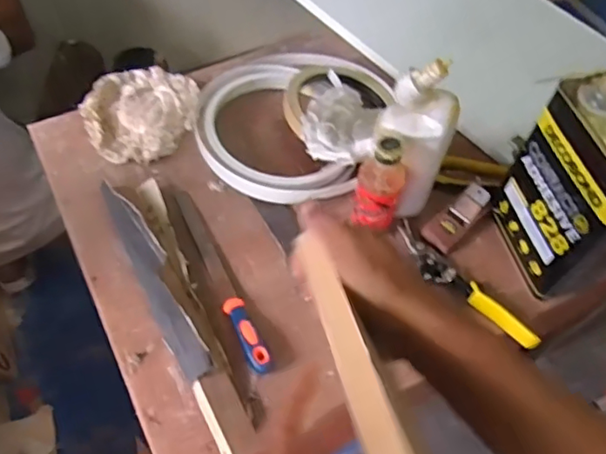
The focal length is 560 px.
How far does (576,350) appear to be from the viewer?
160.0cm

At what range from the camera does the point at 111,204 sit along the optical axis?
2.454 ft

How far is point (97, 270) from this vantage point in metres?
0.746

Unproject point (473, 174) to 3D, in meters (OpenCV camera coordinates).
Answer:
(0.248, -0.077, 0.823)

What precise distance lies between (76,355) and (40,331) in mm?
123

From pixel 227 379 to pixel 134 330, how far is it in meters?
0.144

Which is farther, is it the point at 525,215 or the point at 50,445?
the point at 50,445

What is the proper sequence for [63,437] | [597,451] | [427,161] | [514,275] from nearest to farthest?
[597,451]
[427,161]
[514,275]
[63,437]

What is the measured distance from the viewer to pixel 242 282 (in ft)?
2.455

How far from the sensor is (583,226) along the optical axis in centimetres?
62.6

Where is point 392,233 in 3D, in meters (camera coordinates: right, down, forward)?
(0.125, 0.009, 0.792)

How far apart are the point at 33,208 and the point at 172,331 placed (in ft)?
2.486

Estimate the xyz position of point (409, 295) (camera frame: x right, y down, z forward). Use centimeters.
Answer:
(6.7, 4.3, 35.6)

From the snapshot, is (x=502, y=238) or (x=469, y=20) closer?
(x=502, y=238)

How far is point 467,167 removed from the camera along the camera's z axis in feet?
2.769

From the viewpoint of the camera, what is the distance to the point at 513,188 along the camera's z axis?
0.743 meters

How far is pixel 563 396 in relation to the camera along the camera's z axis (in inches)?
12.96

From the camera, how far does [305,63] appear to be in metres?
0.918

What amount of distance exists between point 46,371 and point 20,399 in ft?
0.374

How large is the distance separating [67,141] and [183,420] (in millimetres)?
454

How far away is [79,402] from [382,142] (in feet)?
3.899

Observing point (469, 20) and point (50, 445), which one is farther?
point (469, 20)

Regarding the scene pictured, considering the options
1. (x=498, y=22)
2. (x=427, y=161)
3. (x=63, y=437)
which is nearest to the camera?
(x=427, y=161)
